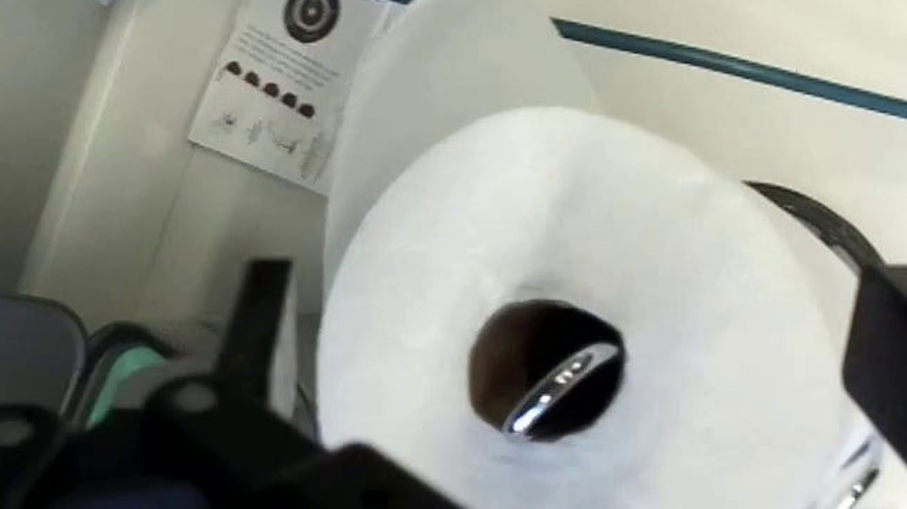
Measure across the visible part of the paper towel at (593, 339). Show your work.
True size ≈ 14.2 cm
Edges: (361, 223), (833, 461)
Apparent size = √((833 − 361)² + (461 − 223)²) = 529 px
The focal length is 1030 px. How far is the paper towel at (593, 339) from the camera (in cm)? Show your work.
Depth = focal length × true size ÷ apparent size = 1030 × 14.2 ÷ 529 = 27.6 cm
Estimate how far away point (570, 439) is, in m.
0.277
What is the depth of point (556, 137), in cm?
28.7
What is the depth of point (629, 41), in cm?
48.8
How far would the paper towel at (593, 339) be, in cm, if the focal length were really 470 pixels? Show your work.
Depth = focal length × true size ÷ apparent size = 470 × 14.2 ÷ 529 = 12.6 cm
